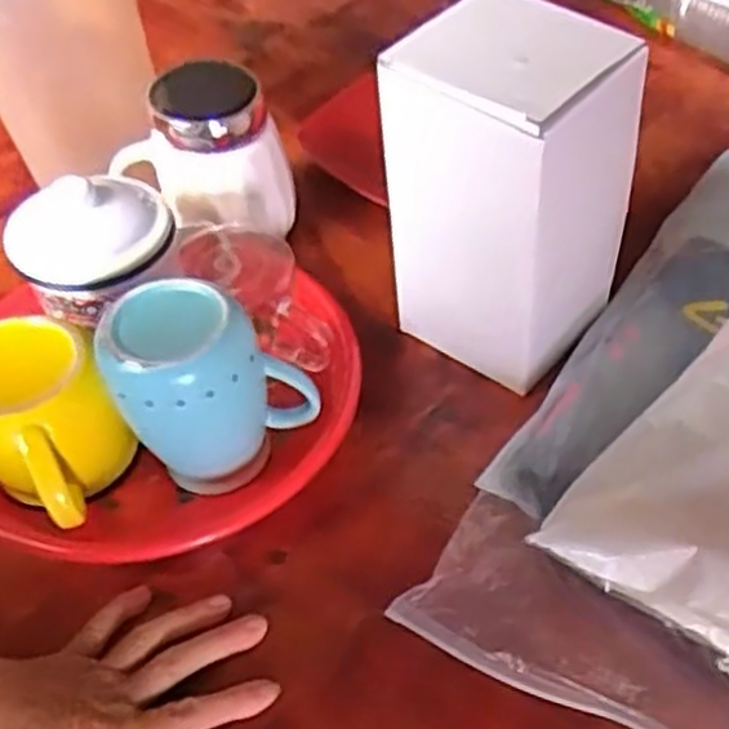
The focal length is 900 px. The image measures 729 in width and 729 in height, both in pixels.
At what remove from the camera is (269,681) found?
47.4cm

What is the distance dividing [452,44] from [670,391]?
0.765ft

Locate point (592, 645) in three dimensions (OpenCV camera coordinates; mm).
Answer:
(124, 152, 464)

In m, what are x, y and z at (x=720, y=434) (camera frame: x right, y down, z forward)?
(0.210, 0.040, 0.508)

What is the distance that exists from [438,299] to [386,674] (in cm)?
25.3

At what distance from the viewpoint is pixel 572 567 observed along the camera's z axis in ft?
1.57

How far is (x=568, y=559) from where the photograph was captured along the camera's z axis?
0.48 meters

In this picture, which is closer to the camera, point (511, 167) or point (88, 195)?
point (511, 167)

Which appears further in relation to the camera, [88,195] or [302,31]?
[302,31]

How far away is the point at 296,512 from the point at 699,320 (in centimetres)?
29.9

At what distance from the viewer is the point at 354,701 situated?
0.47m

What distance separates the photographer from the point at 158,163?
660mm

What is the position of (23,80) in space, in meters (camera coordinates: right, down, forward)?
(-0.227, -0.189, 0.705)

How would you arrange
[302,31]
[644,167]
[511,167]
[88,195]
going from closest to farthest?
[511,167] < [88,195] < [644,167] < [302,31]

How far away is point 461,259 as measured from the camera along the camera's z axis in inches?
22.91

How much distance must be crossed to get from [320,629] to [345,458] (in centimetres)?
12.5

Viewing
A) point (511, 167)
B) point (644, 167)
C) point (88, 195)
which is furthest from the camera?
point (644, 167)

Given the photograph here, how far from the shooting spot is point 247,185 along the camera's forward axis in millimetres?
657

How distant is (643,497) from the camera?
0.49 m

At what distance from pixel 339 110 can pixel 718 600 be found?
56.7cm

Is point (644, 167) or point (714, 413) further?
point (644, 167)

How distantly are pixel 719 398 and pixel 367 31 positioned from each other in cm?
52.6

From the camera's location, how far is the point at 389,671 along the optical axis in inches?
18.69
